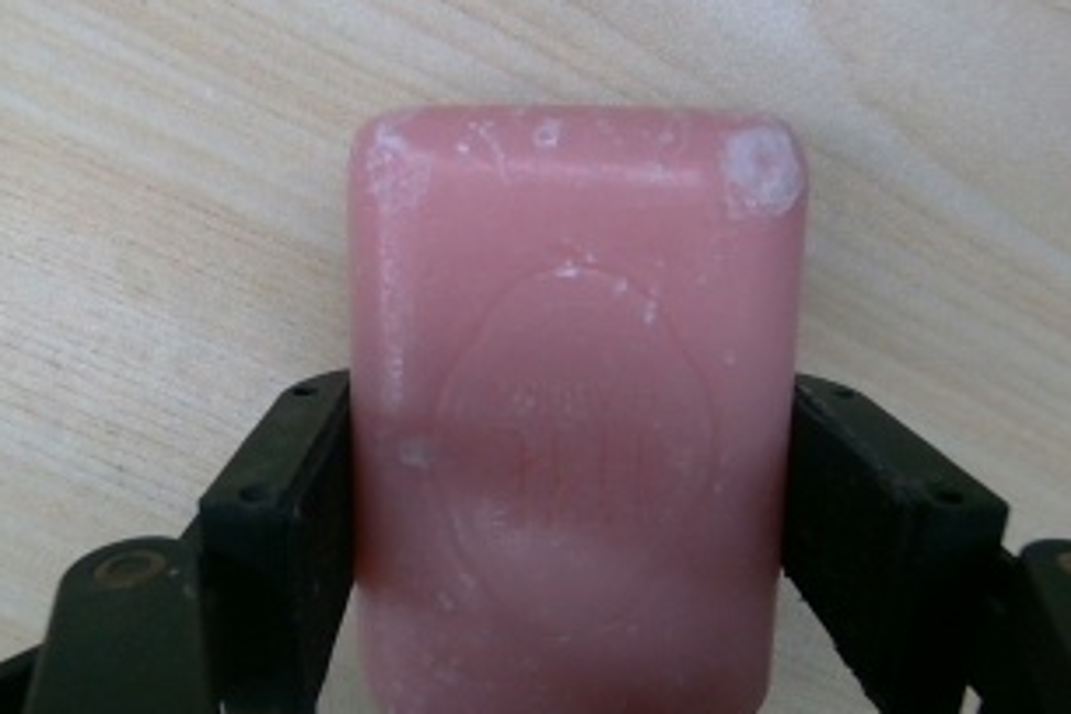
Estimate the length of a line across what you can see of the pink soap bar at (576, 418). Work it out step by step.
True size ≈ 4.7 cm
Edge pixels: (355, 408), (788, 429)
Size in pixels = √((788 − 355)² + (429 − 408)²) = 434 px
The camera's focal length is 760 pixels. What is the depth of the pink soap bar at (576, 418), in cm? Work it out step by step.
Depth = focal length × true size ÷ size in pixels = 760 × 4.7 ÷ 434 = 8.2 cm
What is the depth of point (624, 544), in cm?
8.2
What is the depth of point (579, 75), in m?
0.113
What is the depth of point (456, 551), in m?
0.083
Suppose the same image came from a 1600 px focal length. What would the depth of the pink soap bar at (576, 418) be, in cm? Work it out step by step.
Depth = focal length × true size ÷ size in pixels = 1600 × 4.7 ÷ 434 = 17.3 cm
